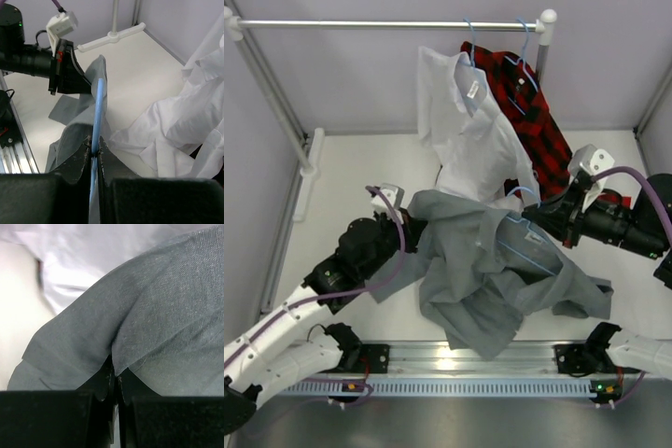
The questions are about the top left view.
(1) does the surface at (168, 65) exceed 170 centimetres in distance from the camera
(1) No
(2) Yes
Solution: 1
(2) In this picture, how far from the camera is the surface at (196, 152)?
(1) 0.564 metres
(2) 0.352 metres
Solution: 1
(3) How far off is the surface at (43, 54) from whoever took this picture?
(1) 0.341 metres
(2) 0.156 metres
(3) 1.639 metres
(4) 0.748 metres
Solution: 1
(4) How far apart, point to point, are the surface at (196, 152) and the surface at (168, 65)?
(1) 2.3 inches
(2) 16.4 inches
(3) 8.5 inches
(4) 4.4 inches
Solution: 2
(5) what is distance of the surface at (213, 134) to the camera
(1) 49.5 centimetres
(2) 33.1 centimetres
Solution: 2
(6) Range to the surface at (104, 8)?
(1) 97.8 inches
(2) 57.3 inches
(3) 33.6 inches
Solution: 3
